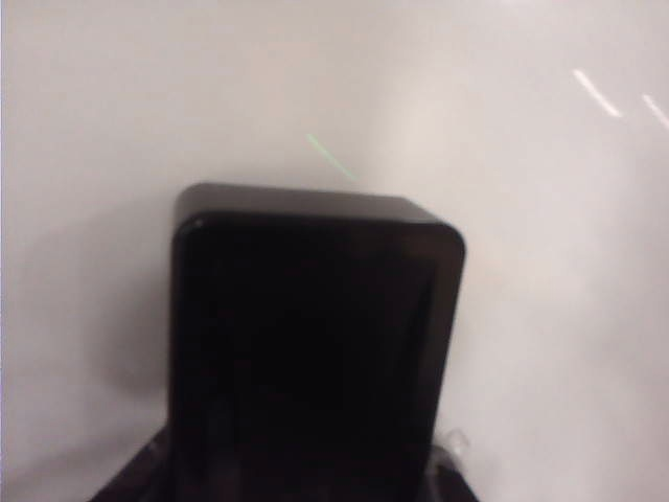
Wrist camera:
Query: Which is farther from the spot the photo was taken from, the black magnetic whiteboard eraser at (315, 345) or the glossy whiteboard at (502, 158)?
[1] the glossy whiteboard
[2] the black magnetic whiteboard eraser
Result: [1]
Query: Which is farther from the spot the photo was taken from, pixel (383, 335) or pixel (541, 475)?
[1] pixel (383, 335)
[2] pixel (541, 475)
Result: [2]
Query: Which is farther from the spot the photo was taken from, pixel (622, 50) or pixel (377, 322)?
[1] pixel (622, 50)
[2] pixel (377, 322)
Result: [1]
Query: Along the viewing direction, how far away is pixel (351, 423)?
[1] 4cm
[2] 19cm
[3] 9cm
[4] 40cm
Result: [3]
